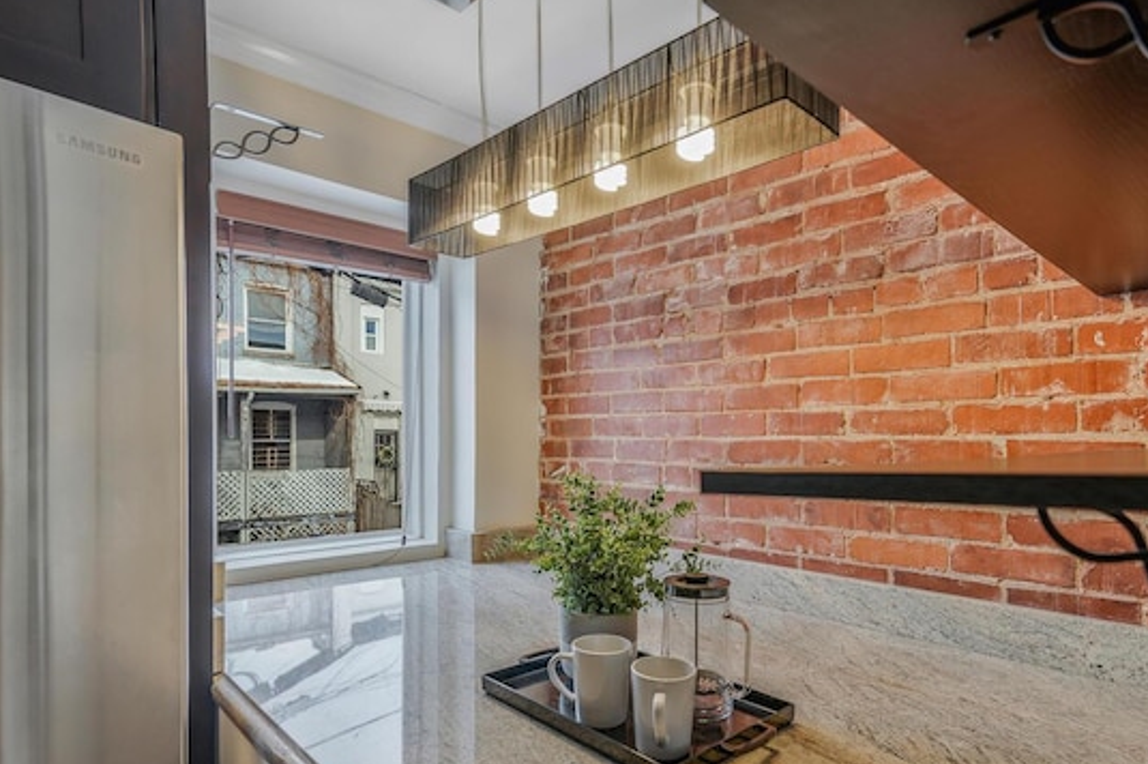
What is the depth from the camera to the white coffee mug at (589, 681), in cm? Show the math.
Opposite edges: (599, 633), (599, 730)
True size across the view ≈ 13.1 cm
Apparent size = 730 - 633 = 97 px
Focal length ≈ 640 px
Distance from the camera = focal length * true size / apparent size = 640 * 13.1 / 97 = 86.4 cm
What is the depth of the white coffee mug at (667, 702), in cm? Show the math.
Opposite edges: (663, 655), (663, 762)
True size across the view ≈ 12.9 cm
Apparent size = 762 - 655 = 107 px
Distance from the camera = focal length * true size / apparent size = 640 * 12.9 / 107 = 77.2 cm
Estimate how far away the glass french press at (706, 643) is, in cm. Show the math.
Opposite edges: (703, 572), (703, 736)
True size across the view ≈ 25.0 cm
Apparent size = 736 - 572 = 164 px
Distance from the camera = focal length * true size / apparent size = 640 * 25.0 / 164 = 97.6 cm
